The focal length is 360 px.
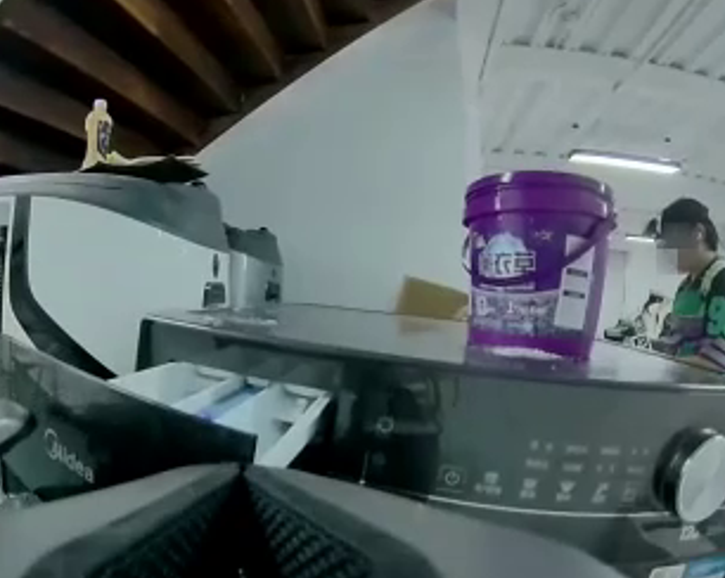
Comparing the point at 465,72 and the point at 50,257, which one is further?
the point at 465,72

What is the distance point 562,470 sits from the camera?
23.0cm

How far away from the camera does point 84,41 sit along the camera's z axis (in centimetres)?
85.7

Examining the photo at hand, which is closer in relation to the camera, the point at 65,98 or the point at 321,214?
the point at 65,98

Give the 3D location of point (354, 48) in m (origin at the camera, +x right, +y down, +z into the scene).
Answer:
(0.020, -1.236, 1.692)

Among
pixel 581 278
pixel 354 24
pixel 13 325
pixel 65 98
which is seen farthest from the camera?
pixel 354 24

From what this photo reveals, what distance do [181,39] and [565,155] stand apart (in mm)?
4214

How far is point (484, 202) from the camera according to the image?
38.6cm

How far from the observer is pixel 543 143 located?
3.787 meters

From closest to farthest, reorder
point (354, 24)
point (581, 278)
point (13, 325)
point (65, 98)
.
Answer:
1. point (581, 278)
2. point (13, 325)
3. point (65, 98)
4. point (354, 24)

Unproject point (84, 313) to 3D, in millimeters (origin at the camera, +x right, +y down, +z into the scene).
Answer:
(-429, 40, 446)

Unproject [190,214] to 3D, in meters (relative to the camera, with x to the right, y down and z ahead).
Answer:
(-0.317, -0.145, 0.612)

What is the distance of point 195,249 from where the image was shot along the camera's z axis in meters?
0.616

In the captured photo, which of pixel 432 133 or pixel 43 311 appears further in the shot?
pixel 432 133

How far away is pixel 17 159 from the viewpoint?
3.246 feet

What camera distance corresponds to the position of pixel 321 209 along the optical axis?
67.69 inches

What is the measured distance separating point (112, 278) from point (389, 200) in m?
1.408

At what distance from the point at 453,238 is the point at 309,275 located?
0.701 metres

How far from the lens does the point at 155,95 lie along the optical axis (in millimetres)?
1292

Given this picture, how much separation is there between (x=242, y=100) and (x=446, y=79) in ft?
3.434

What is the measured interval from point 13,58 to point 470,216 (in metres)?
1.504

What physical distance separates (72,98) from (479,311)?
1650mm

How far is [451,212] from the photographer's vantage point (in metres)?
1.720
